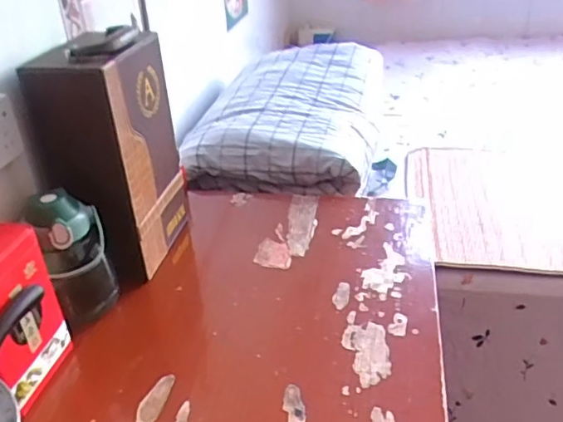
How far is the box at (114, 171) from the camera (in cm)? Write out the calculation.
Endpoints: (83, 32), (133, 285)
True size ≈ 40.8 cm
Size in pixels = √((133 − 83)² + (285 − 32)²) = 258 px
Focal length ≈ 560 px
Distance from the camera = focal length × true size / size in pixels = 560 × 40.8 / 258 = 88.6 cm
